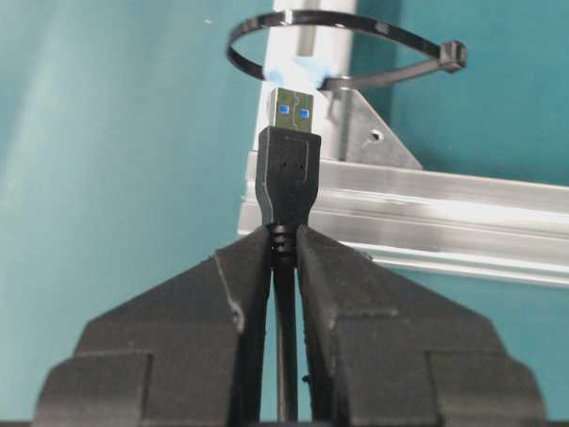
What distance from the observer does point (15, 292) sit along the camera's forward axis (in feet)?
0.73

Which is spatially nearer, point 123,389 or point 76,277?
point 123,389

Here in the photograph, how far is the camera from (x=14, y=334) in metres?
0.22

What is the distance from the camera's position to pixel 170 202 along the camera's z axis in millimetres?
233

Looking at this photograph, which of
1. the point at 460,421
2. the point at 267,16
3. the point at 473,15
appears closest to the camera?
the point at 460,421

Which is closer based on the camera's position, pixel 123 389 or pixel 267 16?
pixel 123 389

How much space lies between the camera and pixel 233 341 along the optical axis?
0.245ft

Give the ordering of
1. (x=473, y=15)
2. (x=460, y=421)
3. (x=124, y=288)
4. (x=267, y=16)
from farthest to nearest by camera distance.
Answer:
(x=473, y=15)
(x=124, y=288)
(x=267, y=16)
(x=460, y=421)

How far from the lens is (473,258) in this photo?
0.20 meters

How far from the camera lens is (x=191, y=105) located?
0.24 meters

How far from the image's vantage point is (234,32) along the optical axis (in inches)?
7.12

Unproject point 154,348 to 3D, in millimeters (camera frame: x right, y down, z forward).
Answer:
(-16, 16, 73)

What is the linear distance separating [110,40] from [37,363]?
5.17 inches

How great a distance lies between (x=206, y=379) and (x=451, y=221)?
151 millimetres

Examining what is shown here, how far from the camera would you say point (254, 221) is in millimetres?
204

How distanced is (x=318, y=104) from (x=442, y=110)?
0.203ft

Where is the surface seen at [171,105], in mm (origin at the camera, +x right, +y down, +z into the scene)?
(-45, -43, 244)

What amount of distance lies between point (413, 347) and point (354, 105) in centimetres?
15.4

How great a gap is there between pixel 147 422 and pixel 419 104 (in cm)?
20.4

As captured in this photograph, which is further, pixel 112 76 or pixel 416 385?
pixel 112 76

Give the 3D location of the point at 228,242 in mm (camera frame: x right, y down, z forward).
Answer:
(-21, 11, 228)

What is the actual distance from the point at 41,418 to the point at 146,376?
0.01m

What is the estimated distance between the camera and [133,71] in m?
0.25
